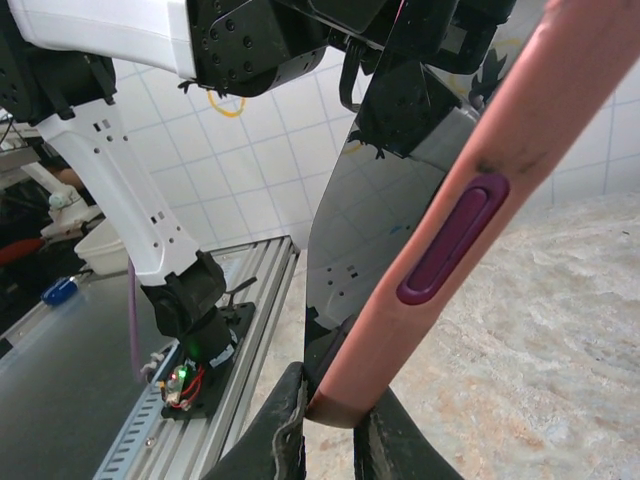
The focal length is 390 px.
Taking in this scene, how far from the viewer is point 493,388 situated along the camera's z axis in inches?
14.83

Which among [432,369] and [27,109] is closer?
[27,109]

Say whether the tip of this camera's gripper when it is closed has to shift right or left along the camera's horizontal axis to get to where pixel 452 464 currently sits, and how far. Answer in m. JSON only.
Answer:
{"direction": "right", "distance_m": 0.106}

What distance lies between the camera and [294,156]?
71.0cm

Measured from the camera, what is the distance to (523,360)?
1.293ft

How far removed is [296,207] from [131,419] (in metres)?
0.442

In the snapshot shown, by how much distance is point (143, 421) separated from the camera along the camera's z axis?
46.6 cm

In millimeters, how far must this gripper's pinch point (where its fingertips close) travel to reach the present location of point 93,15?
309

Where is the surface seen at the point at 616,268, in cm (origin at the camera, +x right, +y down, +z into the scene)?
(35.4, 3.4, 46.8)

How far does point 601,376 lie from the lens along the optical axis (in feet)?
1.169

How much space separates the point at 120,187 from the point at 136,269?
0.095 meters

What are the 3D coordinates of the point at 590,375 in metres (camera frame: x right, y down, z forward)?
(0.248, 0.126, 0.360)

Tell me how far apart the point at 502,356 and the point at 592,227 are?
280 millimetres

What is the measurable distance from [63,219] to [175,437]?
112.2 centimetres

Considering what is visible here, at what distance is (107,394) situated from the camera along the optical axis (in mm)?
530

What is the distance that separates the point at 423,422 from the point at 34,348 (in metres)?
0.697

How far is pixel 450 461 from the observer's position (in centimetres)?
32.9

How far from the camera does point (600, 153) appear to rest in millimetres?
646

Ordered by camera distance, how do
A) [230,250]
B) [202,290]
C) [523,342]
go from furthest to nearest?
[230,250] > [202,290] > [523,342]

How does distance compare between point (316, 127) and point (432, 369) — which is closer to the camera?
point (432, 369)

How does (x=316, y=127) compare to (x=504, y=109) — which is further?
(x=316, y=127)

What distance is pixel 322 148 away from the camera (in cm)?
69.6

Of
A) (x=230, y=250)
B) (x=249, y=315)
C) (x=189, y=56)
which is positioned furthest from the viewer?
(x=230, y=250)

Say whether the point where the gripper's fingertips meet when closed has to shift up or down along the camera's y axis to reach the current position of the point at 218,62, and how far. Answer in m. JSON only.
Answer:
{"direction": "up", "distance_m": 0.142}

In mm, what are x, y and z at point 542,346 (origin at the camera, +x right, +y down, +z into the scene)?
(227, 110, 402)

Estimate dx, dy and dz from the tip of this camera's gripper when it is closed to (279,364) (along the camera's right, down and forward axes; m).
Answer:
(-0.057, 0.119, 0.390)

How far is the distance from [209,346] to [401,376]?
23.8 centimetres
